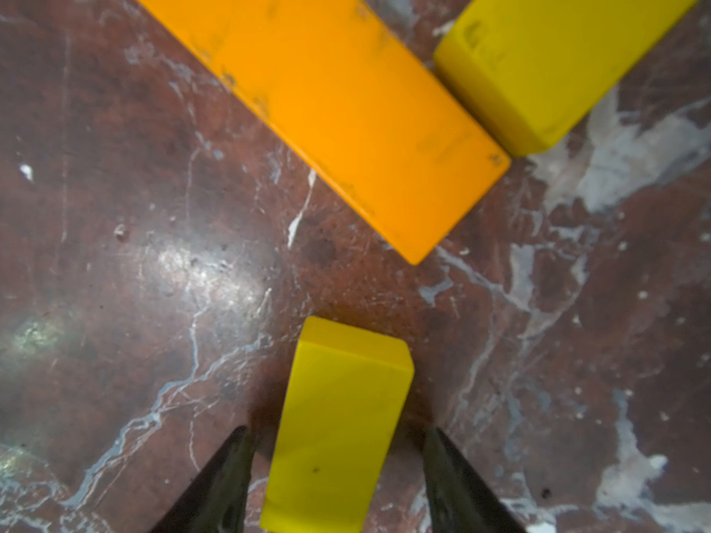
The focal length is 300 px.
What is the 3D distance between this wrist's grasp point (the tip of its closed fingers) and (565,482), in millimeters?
76

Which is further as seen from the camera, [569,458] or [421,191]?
[569,458]

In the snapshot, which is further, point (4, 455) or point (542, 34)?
point (4, 455)

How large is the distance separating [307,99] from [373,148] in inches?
0.66

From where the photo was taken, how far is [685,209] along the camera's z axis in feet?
0.269

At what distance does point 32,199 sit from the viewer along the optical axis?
7.8cm

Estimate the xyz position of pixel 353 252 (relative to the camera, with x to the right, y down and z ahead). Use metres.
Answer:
(-0.001, -0.004, 0.083)

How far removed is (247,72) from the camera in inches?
2.38

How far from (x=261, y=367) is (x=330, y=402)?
2.7 cm

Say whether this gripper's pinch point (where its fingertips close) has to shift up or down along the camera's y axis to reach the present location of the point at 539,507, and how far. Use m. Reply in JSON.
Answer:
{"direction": "down", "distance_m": 0.024}

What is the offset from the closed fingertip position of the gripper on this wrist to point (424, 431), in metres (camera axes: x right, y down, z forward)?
(0.028, -0.002, 0.003)

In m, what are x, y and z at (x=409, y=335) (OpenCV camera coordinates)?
(0.016, 0.019, 0.089)

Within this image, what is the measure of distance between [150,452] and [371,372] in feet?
0.284

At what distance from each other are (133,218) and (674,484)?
0.182m

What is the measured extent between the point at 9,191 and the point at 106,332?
45 millimetres

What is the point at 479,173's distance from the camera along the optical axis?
6.6 cm

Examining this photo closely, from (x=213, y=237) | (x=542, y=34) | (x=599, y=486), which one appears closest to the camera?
(x=542, y=34)

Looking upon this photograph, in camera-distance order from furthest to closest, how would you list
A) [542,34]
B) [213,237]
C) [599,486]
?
[599,486]
[213,237]
[542,34]

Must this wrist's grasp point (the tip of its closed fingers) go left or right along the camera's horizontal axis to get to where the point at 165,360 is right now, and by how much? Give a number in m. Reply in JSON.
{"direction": "left", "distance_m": 0.054}

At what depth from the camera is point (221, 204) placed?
3.13 inches

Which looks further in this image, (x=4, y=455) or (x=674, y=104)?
(x=4, y=455)

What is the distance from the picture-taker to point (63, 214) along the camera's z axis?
7.9cm

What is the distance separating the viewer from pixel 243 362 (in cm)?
9.1

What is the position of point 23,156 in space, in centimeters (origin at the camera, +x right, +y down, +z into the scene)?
(-9.1, -2.8, 7.5)

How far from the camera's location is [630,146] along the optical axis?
0.078 m

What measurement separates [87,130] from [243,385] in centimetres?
7.9

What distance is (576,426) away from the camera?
9.7 centimetres
